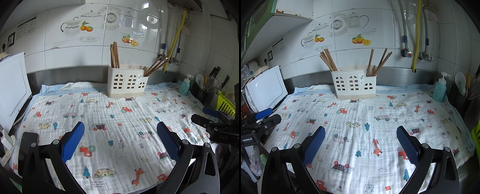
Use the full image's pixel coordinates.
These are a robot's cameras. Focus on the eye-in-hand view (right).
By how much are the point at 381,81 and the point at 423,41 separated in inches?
14.46

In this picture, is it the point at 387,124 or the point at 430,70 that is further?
the point at 430,70

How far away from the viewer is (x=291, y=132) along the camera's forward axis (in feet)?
0.876

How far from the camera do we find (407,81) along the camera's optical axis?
49.1cm

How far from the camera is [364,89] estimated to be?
405 mm

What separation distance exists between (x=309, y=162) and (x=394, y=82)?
535 millimetres

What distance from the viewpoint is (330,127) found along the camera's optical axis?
0.298 m

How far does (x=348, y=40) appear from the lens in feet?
1.356

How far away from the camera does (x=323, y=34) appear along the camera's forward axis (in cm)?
39.1

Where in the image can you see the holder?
(353, 83)

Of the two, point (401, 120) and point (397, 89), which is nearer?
point (401, 120)

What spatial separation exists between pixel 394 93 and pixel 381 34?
32.3 centimetres

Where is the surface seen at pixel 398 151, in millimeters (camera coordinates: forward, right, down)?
(205, 104, 134)

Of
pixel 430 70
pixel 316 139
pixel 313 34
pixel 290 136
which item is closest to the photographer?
pixel 316 139

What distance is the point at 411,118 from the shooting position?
299 millimetres

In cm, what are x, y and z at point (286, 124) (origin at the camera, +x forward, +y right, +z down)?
(30.5, -32.9, 10.1)

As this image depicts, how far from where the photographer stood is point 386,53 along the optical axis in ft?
1.443

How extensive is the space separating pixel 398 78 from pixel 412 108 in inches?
8.74
